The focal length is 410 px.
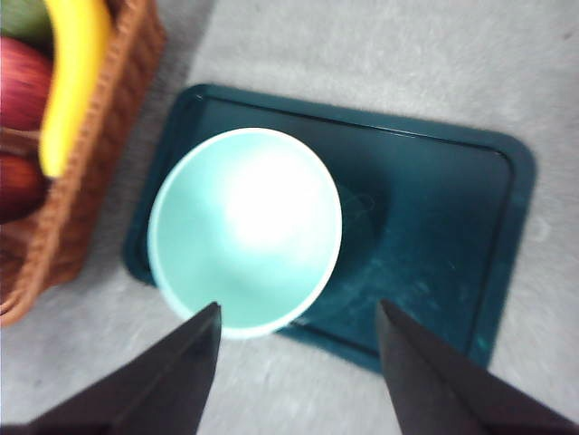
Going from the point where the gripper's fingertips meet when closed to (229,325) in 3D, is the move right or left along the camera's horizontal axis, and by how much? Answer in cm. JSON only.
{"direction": "left", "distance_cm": 3.9}

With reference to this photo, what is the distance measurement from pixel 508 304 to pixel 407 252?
65 mm

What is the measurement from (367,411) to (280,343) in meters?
0.070

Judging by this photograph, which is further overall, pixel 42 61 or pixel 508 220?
pixel 42 61

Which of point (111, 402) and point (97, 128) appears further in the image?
point (97, 128)

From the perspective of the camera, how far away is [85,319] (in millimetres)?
329

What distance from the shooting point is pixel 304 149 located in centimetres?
23.5

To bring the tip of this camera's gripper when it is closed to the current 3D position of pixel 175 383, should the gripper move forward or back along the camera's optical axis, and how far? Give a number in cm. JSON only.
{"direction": "back", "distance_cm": 3.5}

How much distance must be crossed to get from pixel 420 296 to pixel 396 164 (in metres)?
0.087

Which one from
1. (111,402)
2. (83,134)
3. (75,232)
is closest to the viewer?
(111,402)

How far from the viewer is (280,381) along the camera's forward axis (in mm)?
275

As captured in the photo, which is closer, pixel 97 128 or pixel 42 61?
pixel 97 128

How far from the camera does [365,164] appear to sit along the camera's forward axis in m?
0.280

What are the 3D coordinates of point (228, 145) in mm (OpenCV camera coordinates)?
(-44, -45, 260)

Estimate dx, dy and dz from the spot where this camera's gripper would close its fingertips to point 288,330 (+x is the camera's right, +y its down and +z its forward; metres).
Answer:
(-0.007, 0.047, 0.153)

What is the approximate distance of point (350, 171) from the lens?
0.282m

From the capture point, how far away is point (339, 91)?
29.7 centimetres

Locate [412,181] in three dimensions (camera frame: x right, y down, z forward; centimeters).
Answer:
(7.6, -2.3, 26.8)

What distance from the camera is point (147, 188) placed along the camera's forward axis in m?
0.330

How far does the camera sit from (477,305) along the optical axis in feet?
0.799

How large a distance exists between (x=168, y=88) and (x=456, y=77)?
0.226 meters

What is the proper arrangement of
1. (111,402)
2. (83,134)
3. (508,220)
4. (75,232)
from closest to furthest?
(111,402), (508,220), (83,134), (75,232)

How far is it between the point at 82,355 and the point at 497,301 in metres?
0.304

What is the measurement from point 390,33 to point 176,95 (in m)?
0.176

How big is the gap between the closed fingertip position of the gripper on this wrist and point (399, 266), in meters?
0.153

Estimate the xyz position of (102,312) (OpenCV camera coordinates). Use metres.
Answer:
(-0.154, 0.076, 0.325)

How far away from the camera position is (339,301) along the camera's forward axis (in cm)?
27.0
